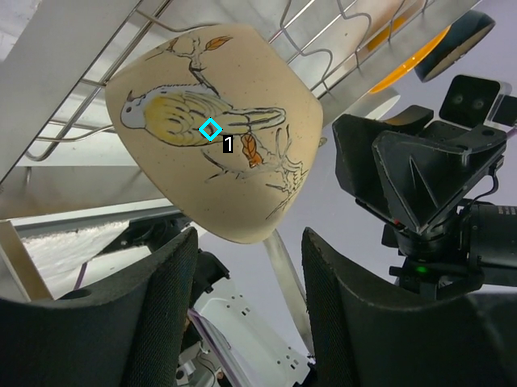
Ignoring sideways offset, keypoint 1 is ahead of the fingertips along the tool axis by 16 mm.
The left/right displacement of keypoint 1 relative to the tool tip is 11 mm to the left.
